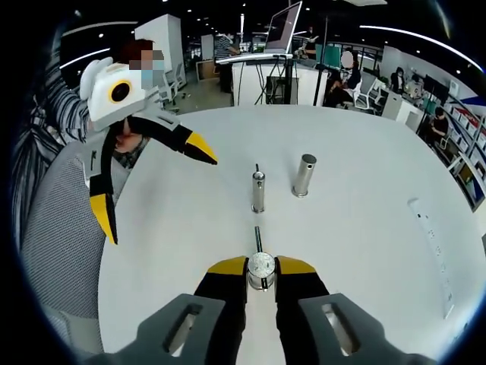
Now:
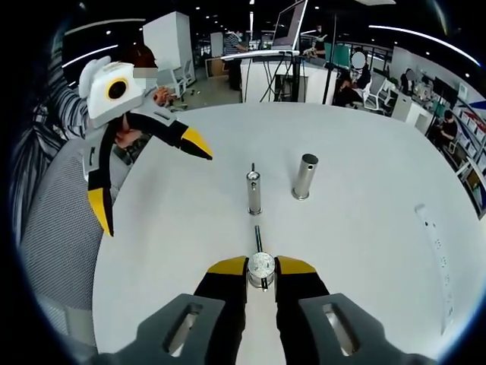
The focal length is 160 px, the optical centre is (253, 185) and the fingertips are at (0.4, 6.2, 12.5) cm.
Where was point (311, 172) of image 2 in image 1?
[310, 171]
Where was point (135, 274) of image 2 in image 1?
[140, 279]
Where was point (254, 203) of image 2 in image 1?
[258, 201]
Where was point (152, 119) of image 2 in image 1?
[155, 123]
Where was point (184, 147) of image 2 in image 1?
[187, 151]
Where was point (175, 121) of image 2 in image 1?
[179, 125]
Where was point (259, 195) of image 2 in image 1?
[263, 193]
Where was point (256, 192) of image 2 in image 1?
[261, 191]
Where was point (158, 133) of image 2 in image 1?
[161, 137]
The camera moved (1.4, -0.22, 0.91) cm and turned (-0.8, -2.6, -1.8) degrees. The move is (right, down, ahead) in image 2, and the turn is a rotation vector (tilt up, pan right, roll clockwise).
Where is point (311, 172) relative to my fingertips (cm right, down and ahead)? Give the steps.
Same point in image 1: (310, 171)
Lens distortion: small
With the camera's turn undone = (310, 171) rotated by (0.8, 2.6, 1.8) degrees = (319, 170)
Parallax in x = 319 - 311 = 8 px, too small to triangulate
Depth by eye ≈ 17.7 cm
Right of the camera ≈ 6.8 cm
Down from the camera ≈ -1.5 cm
Offset = (right, down, depth) - fingertips = (6.8, -1.5, 17.7) - (0.4, 6.2, 12.5) = (6.4, -7.7, 5.2) cm
Would closing now pinch that exact spot? no
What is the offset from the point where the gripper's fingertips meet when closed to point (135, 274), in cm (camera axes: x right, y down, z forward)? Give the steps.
Same point in image 1: (140, 279)
Lens distortion: too large to triangulate
Depth by eye ≈ 13.8 cm
Right of the camera ≈ -15.1 cm
Down from the camera ≈ 11.5 cm
Offset = (right, down, depth) - fingertips = (-15.1, 11.5, 13.8) - (0.4, 6.2, 12.5) = (-15.5, 5.3, 1.3) cm
Would closing now pinch that exact spot? no
